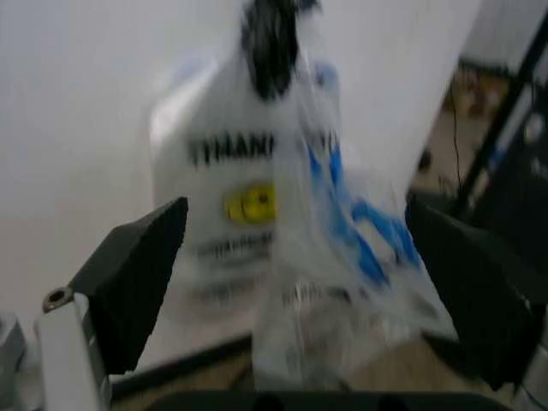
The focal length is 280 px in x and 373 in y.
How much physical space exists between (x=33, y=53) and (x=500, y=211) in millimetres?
936

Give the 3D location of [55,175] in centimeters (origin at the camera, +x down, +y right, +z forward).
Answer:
(-3.0, -27.9, 35.2)

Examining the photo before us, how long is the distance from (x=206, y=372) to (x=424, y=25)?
72.6 centimetres

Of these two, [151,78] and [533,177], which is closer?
[151,78]

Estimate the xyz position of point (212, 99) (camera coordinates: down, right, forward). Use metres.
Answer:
(-0.110, -0.082, 0.379)

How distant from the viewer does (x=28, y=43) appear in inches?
11.47

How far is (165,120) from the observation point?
1.182 feet

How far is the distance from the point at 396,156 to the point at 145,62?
22.29 inches

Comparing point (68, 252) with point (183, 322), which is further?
point (183, 322)

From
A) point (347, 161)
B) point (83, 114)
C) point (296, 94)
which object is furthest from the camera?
point (347, 161)

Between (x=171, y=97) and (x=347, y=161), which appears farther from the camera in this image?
(x=347, y=161)

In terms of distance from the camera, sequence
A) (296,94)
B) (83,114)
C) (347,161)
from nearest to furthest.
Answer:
(83,114) → (296,94) → (347,161)

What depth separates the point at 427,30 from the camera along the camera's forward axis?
0.549 m

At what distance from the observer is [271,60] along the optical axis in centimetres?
38.9

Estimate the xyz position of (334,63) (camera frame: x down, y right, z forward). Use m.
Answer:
(-0.186, 0.107, 0.479)

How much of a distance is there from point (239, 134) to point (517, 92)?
117.9 centimetres

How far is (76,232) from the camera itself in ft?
1.291

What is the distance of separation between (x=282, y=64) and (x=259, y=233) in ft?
0.725

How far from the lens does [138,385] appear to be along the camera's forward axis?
1.904 ft

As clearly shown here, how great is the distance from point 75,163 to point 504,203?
906 millimetres

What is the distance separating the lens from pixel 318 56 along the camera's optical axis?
18.07 inches

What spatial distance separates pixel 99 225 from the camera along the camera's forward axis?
1.328 feet

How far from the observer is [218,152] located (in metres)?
0.414
